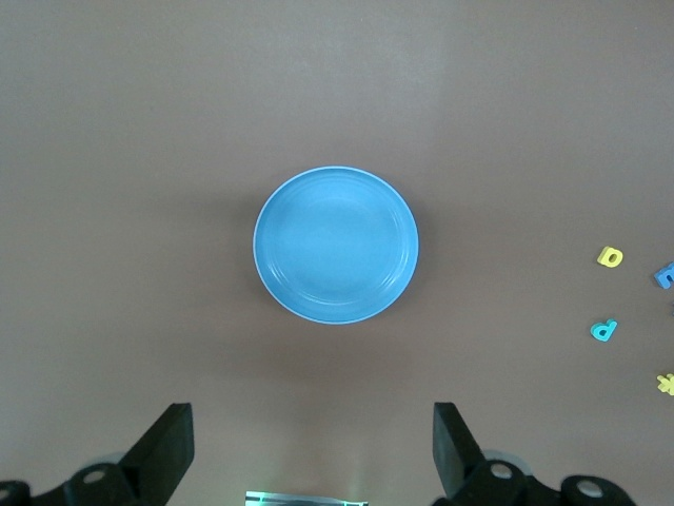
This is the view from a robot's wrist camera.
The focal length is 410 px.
Operator: How much lateral travel brings the tool tip in line with the blue plate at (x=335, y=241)?
Robot: Right: 4 mm.
Operator: For the blue plate, give the up-or-down offset from the gripper's boresight in the wrist image.
Robot: Up: 51 mm.
Operator: Tell me how much farther the gripper must advance to line up with the blue plate.
Robot: Roughly 348 mm.
